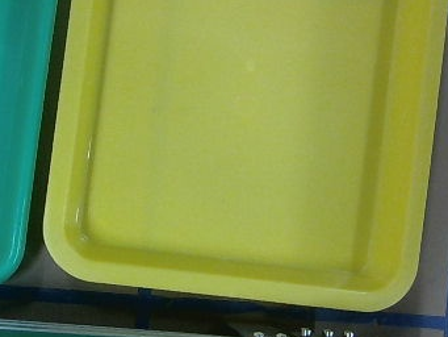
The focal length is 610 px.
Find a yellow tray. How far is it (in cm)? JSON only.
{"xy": [246, 124], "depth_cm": 44.6}
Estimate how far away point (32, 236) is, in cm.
42.9
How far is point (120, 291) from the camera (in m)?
0.436
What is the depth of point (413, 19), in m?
0.448
